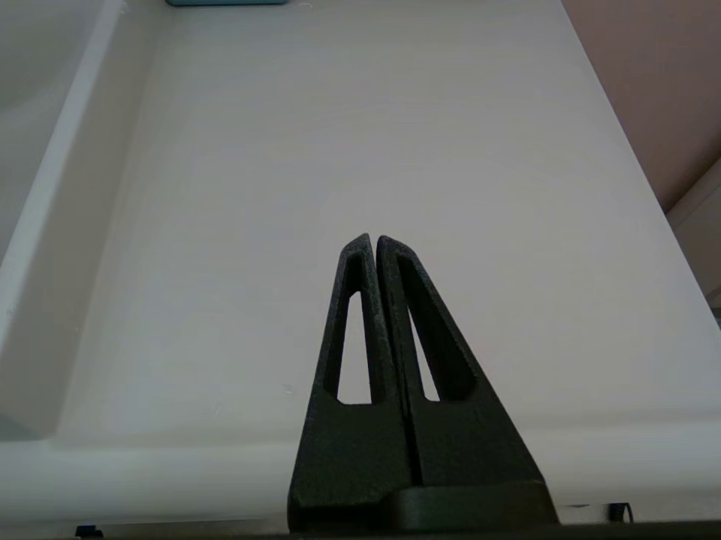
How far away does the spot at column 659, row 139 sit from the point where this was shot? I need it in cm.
72.5 cm
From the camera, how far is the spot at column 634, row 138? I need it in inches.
28.3 in
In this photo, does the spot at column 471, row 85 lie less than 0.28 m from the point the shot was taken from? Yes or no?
no
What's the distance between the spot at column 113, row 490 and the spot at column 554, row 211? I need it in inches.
12.4 in
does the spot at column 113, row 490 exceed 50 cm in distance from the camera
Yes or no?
no
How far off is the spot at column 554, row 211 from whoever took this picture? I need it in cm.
33.5 cm
